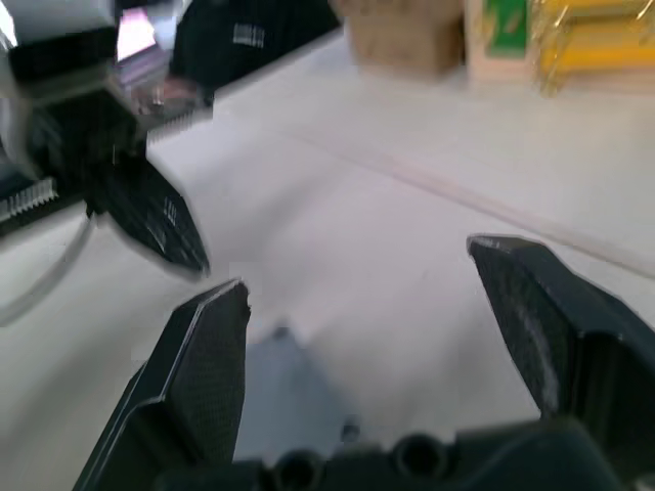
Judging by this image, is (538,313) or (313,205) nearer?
(538,313)

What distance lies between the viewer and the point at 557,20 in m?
0.361

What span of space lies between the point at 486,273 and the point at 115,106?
0.165m

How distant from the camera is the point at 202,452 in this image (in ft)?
0.220

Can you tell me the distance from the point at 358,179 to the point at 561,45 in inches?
8.90

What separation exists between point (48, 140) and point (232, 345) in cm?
14.4

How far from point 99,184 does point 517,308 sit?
171 mm

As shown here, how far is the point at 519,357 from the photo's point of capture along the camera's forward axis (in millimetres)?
80

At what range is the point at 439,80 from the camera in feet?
1.618

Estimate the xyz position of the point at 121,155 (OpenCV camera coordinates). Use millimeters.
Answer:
(-93, -38, 180)

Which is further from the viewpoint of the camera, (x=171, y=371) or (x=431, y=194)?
(x=431, y=194)

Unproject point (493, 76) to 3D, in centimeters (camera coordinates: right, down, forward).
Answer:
(18.7, -18.6, 44.8)

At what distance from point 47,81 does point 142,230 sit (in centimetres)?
6.7

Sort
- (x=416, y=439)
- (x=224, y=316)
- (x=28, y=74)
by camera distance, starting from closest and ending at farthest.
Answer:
(x=416, y=439), (x=224, y=316), (x=28, y=74)

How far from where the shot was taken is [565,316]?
0.062 meters

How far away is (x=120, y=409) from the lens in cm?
6.1

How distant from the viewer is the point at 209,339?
78 millimetres

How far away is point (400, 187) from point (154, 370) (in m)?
0.295

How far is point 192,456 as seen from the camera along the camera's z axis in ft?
0.217

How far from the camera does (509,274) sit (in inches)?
3.17

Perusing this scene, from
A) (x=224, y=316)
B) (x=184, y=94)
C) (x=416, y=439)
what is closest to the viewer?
(x=416, y=439)

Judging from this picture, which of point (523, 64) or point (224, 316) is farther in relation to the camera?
point (523, 64)

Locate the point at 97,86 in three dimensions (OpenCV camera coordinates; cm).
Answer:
(-9.7, -6.5, 16.8)
